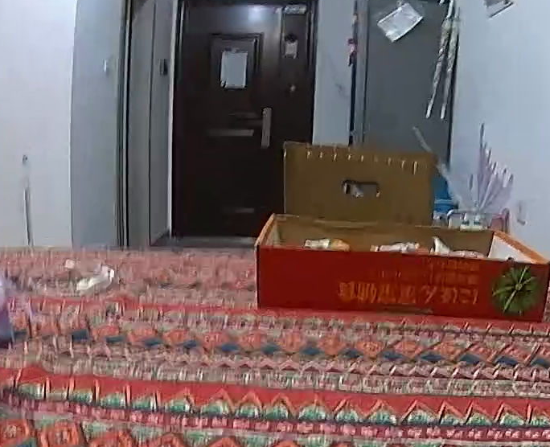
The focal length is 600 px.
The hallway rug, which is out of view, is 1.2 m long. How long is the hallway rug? 1.2 m
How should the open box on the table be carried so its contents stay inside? Keep it level, using both hands.
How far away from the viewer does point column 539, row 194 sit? 1.97 meters
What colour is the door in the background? The door is dark brown.
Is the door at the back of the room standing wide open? No, it's closed.
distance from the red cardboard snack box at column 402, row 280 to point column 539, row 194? 1.56 meters
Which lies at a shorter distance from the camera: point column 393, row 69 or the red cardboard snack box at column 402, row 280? The red cardboard snack box at column 402, row 280
